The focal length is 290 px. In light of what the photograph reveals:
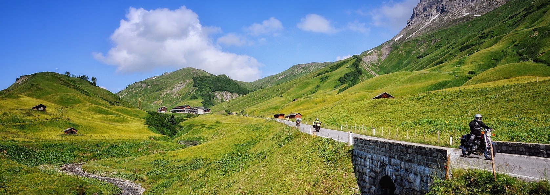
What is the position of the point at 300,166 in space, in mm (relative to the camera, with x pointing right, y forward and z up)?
(2058, 23797, -5641)

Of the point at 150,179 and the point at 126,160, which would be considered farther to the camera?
the point at 126,160

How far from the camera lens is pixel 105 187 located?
42812mm

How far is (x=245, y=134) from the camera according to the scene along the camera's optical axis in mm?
58406

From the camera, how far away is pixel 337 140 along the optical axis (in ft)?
79.8

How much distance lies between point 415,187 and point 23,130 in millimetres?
89395

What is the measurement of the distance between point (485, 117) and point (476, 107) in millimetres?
7368

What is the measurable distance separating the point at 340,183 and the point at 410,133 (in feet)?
85.6

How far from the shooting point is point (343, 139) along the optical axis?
27.1 meters

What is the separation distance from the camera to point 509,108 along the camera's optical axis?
4125cm

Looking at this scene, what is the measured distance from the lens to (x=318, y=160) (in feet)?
73.4

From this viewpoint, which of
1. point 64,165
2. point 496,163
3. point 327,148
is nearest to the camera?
point 496,163

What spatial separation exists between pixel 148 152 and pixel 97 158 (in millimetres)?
10553

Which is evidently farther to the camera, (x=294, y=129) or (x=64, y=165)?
(x=64, y=165)

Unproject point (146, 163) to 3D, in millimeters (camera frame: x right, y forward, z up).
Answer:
(-25120, 57188, -12977)

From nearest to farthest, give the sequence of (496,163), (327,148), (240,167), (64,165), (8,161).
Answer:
1. (496,163)
2. (327,148)
3. (240,167)
4. (8,161)
5. (64,165)

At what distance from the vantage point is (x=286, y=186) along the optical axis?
21781 mm

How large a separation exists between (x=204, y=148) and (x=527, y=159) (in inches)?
2102

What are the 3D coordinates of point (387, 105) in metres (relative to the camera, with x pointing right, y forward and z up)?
(24.97, 64.62, -1.67)

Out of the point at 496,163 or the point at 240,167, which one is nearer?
the point at 496,163

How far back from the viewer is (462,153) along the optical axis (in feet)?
42.5

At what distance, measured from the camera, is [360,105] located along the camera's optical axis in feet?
233

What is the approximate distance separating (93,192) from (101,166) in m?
18.4
